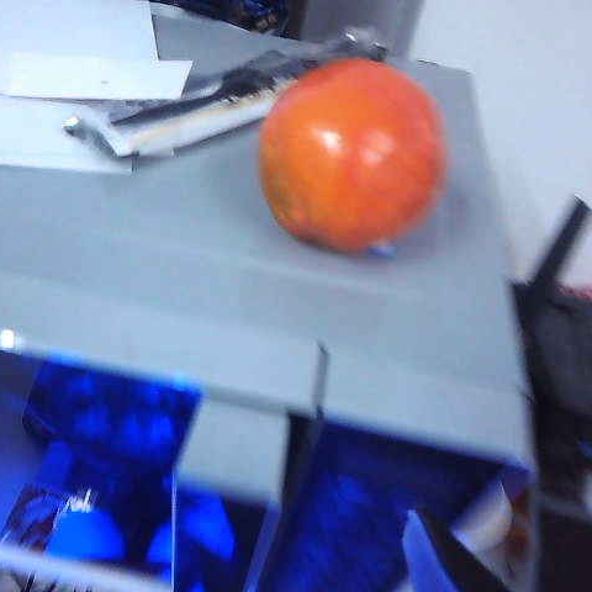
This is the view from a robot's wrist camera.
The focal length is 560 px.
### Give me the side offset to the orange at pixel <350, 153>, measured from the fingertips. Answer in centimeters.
right: 4.4

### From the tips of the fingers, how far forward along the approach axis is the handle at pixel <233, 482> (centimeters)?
6.3

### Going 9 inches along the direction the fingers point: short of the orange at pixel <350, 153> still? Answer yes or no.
No

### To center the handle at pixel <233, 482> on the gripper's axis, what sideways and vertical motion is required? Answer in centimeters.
right: 0.3 / down: 6.8

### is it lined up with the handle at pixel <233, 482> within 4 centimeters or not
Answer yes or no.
No

